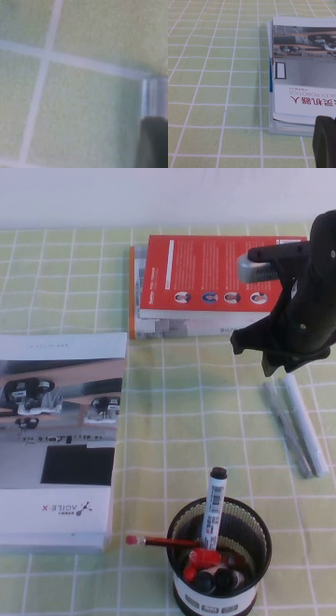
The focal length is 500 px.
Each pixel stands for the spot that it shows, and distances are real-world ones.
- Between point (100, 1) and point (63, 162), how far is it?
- 5.7 centimeters
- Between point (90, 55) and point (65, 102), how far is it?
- 1.9 centimeters
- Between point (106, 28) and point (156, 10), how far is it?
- 1.8 centimeters
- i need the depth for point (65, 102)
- 17.5 centimeters
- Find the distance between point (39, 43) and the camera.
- 17.2 centimeters
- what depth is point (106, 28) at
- 17.2 centimeters
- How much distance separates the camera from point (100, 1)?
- 17.1 centimeters
